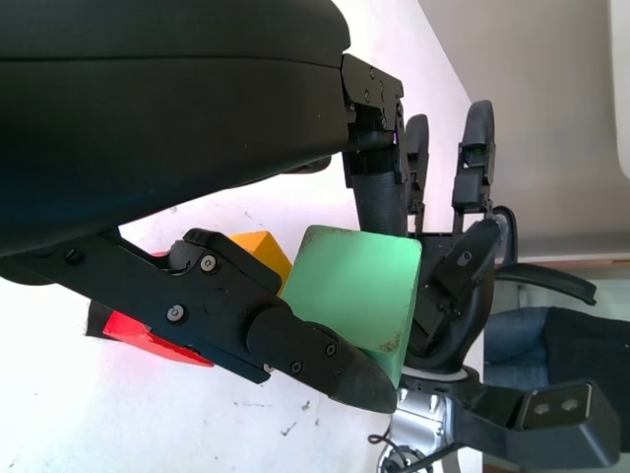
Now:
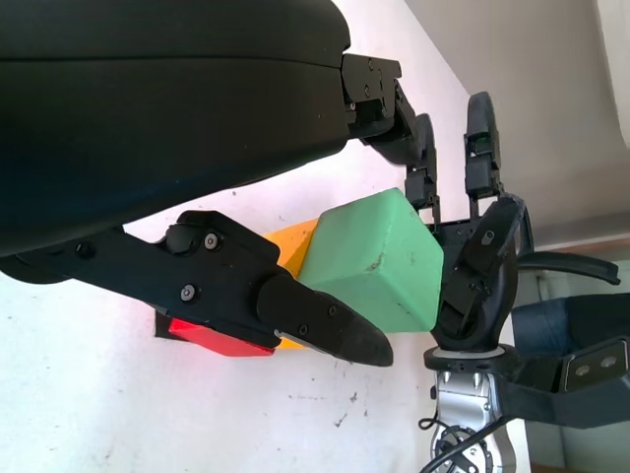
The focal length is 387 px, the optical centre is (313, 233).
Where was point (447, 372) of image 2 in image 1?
[404, 390]
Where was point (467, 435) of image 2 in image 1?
[415, 457]
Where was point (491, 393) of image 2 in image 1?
[446, 418]
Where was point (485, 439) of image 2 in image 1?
[433, 464]
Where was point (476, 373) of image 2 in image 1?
[434, 396]
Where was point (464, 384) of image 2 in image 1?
[419, 404]
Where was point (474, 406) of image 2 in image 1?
[427, 430]
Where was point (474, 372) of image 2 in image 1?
[432, 394]
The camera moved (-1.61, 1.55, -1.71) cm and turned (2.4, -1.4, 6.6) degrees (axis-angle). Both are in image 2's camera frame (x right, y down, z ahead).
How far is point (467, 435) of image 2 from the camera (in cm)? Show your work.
Match in image 1: (415, 457)
Lens distortion: small
Corrected for the turn = (415, 457) rotated by (-2.4, 1.4, -6.6) degrees = (455, 467)
Disparity in y = 467 − 435 = 32 px
Pixels from centre = 467 − 233 = 234 px
Depth = (focal length × move down − pixels from centre × move ahead) ÷ disparity = (387 × 1.55 − 234 × (-1.71)) ÷ 32 = (599.85 − (-400.14)) ÷ 32 = 999.99 ÷ 32 = 31.2 cm
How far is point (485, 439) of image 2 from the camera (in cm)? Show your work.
Match in image 1: (433, 464)
Lens distortion: small
Corrected for the turn = (433, 464) rotated by (-2.4, 1.4, -6.6) degrees = (474, 472)
Disparity in y = 472 − 439 = 33 px
Pixels from centre = 472 − 233 = 239 px
Depth = (focal length × move down − pixels from centre × move ahead) ÷ disparity = (387 × 1.55 − 239 × (-1.71)) ÷ 33 = (599.85 − (-408.69)) ÷ 33 = 1008.54 ÷ 33 = 30.6 cm
